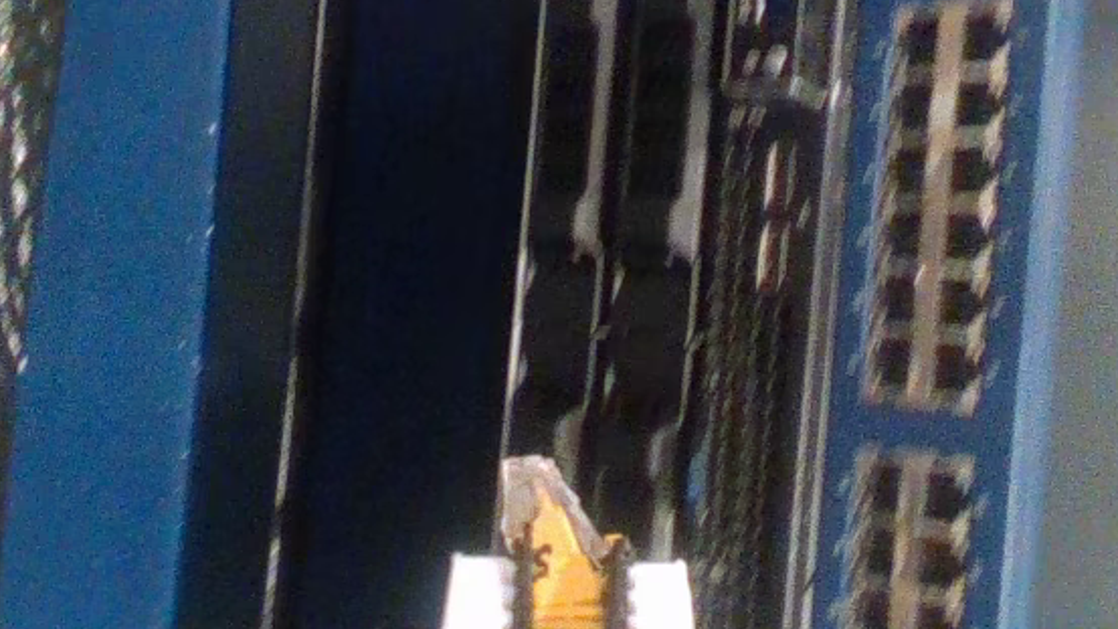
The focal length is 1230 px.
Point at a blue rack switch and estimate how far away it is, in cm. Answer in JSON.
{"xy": [949, 346], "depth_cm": 26.9}
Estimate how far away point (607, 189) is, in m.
0.311
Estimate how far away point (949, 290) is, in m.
0.269
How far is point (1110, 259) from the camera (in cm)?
30.9
